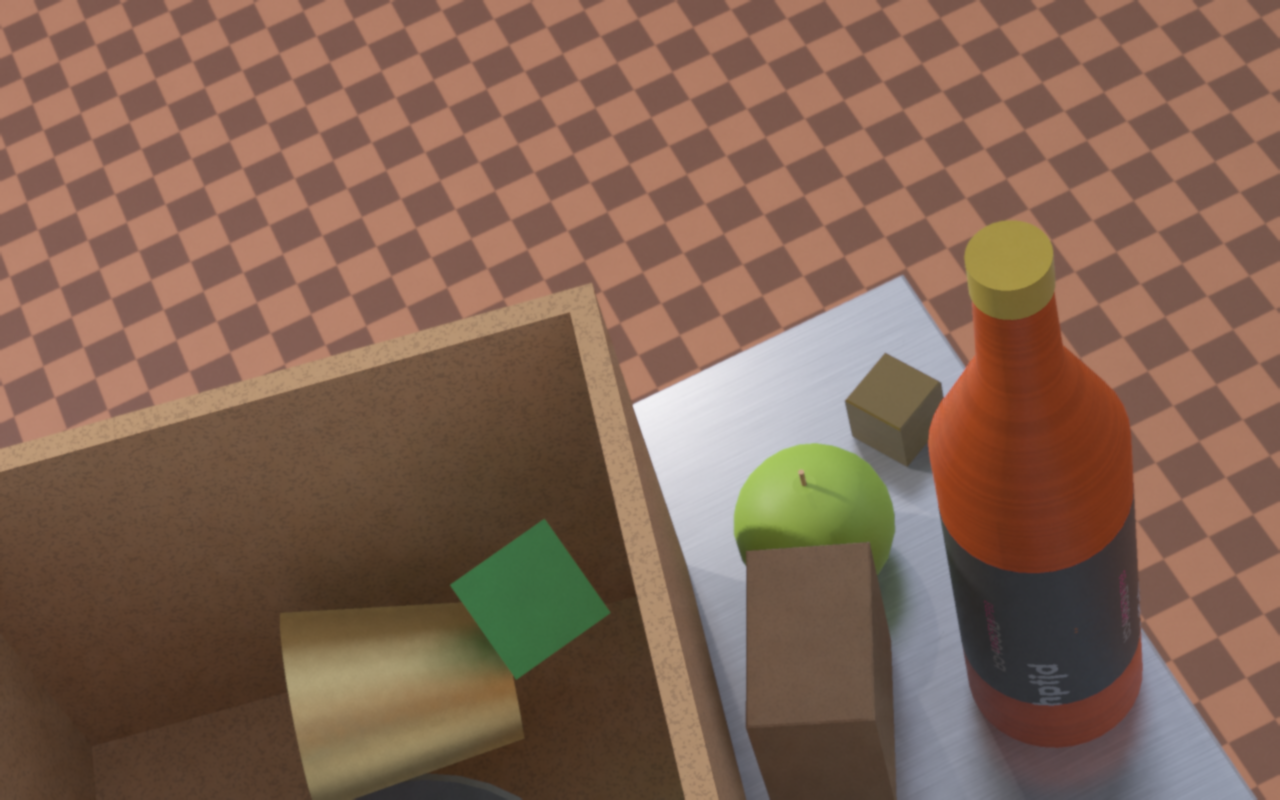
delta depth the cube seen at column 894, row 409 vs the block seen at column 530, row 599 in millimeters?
roughly 159 mm
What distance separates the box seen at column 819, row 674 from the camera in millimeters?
roughly 1024 mm
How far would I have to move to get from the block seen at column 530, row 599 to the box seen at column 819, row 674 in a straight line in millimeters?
roughly 124 mm
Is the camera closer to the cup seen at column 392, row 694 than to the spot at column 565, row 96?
yes
